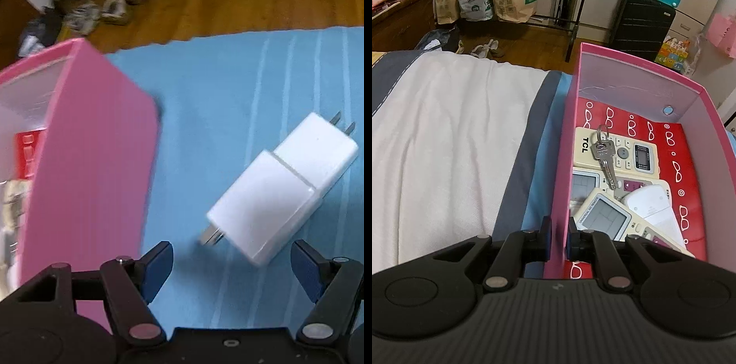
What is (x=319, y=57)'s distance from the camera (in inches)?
7.83

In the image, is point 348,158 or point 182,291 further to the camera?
point 182,291

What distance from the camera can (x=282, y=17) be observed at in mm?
749

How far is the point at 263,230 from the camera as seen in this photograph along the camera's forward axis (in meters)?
0.159

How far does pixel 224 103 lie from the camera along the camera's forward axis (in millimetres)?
226

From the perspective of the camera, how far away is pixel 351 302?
6.1 centimetres

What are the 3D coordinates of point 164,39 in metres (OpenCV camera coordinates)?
(-0.074, -0.493, 0.935)

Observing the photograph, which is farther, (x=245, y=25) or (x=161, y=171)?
(x=245, y=25)

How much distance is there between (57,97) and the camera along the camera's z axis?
153 mm

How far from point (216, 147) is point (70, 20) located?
1355 mm

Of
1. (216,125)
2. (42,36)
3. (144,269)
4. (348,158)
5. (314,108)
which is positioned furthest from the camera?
(42,36)

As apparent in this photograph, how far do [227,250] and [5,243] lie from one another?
0.250 meters

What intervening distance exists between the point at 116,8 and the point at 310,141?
1.212 m

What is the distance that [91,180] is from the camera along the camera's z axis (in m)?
0.178

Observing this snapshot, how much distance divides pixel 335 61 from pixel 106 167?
186 millimetres

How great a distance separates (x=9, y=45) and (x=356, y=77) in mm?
1113

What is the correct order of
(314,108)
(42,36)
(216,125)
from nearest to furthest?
(314,108), (216,125), (42,36)

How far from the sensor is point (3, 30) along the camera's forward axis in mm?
816

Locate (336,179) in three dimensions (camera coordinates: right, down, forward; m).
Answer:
(0.091, -0.002, 0.156)

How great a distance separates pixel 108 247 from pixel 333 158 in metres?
0.154

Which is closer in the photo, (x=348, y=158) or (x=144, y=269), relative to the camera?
(x=144, y=269)

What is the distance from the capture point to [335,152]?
15.1cm

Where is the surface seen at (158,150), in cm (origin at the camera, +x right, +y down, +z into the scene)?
(-2.0, -2.6, 24.6)
